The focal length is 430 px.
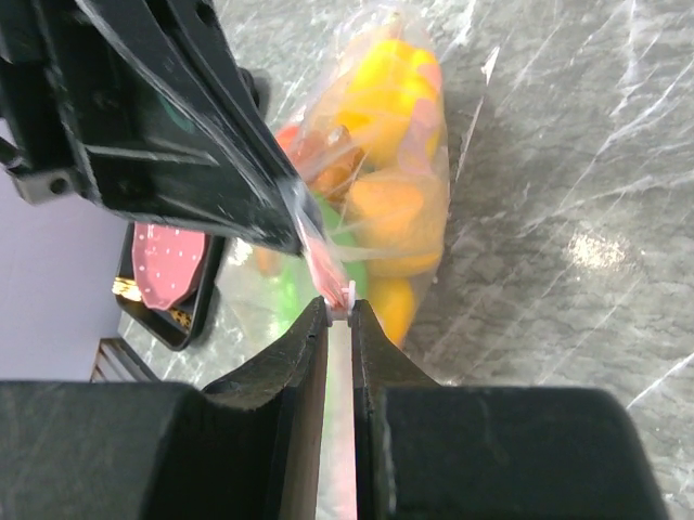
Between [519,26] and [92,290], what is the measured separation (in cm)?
67.6

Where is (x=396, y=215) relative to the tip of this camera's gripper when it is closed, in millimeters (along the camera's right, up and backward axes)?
(27, 41, -79)

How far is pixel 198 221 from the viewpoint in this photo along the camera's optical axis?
141mm

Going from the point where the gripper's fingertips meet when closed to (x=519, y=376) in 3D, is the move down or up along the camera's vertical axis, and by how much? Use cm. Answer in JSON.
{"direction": "down", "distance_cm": 5.7}

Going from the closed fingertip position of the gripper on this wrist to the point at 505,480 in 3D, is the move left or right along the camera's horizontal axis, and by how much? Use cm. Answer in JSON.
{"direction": "right", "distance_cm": 1.6}

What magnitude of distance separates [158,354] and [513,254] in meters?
0.49

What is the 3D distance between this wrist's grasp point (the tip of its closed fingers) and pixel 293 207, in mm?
43

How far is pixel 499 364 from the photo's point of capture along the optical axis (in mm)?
278

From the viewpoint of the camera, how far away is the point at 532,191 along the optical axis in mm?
279

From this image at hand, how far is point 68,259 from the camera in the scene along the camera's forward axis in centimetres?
62.2

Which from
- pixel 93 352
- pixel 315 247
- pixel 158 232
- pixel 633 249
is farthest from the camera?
pixel 93 352

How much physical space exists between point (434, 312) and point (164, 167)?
220 mm

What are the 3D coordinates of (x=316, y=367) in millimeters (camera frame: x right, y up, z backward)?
(-8, -22, -87)

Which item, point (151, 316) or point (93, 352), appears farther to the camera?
point (93, 352)

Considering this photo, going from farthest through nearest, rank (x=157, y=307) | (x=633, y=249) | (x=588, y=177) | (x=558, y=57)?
(x=157, y=307), (x=558, y=57), (x=588, y=177), (x=633, y=249)

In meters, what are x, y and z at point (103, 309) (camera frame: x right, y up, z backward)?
(-0.407, -0.083, -0.683)

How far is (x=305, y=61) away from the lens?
0.45 m

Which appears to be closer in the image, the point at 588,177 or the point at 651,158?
the point at 651,158

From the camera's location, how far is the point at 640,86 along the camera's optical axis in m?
0.25

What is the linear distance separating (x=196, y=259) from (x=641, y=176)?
0.45 meters

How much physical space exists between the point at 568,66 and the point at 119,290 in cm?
62.3

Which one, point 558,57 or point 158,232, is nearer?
point 558,57

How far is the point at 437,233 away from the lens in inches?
9.68

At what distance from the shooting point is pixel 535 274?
0.27 metres

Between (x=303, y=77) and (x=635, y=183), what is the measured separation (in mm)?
334

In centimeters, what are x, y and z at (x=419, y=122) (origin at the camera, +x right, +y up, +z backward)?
(3.8, 8.1, -25.4)

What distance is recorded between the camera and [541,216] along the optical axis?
27.3 centimetres
